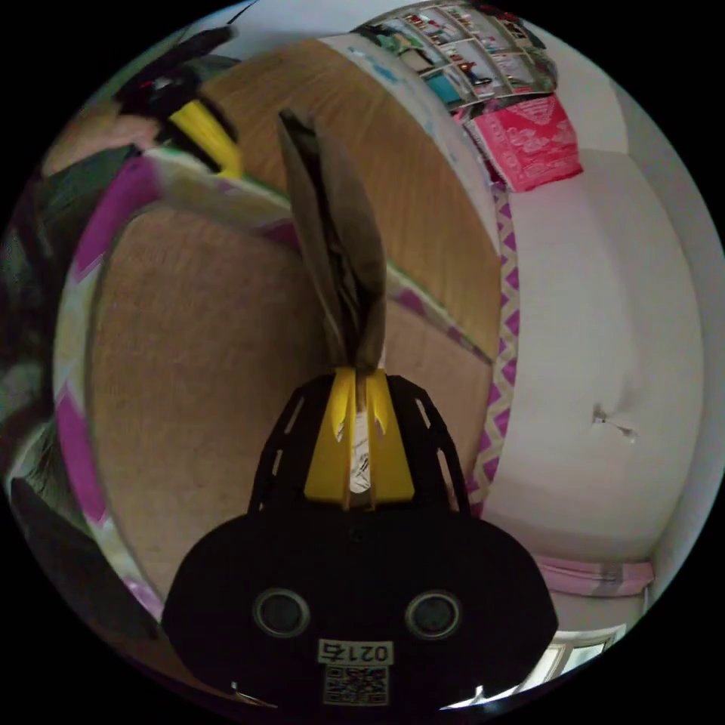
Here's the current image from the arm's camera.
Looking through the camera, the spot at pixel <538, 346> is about 125.1cm away.
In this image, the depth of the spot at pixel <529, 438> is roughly 115.4cm.
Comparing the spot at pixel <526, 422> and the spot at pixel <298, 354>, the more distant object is the spot at pixel <526, 422>.
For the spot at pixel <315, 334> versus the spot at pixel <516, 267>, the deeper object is the spot at pixel <516, 267>.
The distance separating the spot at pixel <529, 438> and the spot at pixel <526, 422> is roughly 11.3cm.
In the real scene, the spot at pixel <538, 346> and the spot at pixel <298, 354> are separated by 166.9cm, point to point.
